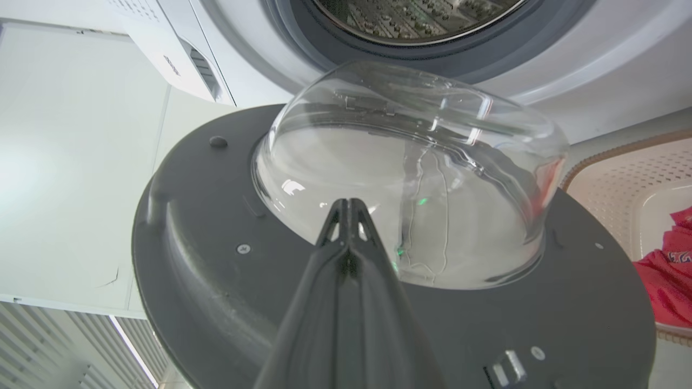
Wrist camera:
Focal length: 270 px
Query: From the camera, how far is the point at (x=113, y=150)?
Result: 108.8 centimetres
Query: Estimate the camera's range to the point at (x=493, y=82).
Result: 39.1 centimetres
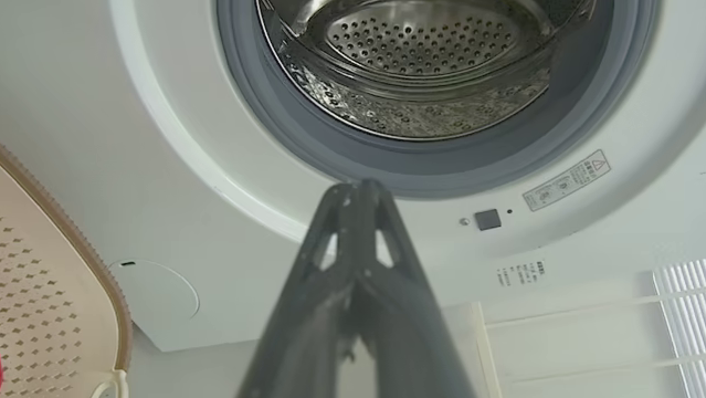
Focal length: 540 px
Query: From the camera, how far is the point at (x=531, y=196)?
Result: 52.3 centimetres
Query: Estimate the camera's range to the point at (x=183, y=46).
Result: 46.3 centimetres
